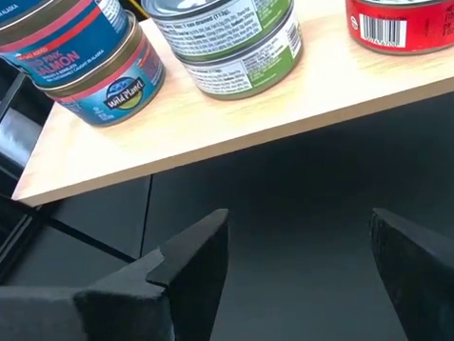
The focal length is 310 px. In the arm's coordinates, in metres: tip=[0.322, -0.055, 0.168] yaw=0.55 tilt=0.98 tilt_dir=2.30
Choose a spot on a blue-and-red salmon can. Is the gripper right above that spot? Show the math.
Blue-and-red salmon can: pixel (54, 42)
Going straight down, the gripper lands at: (336, 318)
Error right in the picture ≈ -0.134 m
Error up in the picture ≈ 0.121 m
Picture right, in the arm's axes = (cos(yaw), sin(yaw)) = (cos(0.55), sin(0.55)) = (0.853, 0.523)
Picture up, in the arm's axes = (-sin(yaw), cos(yaw)) = (-0.523, 0.853)
Move = error right × picture right + error up × picture up = -0.134 × (0.853, 0.523) + 0.121 × (-0.523, 0.853) = (-0.178, 0.033) m
Goal = tip + move = (0.322, -0.055) + (-0.178, 0.033) = (0.144, -0.022) m
Distance to move = √((-0.178)² + 0.033²) = 0.181 m
Lined up (within 0.02 m)? 0.181 ≥ 0.02, so no
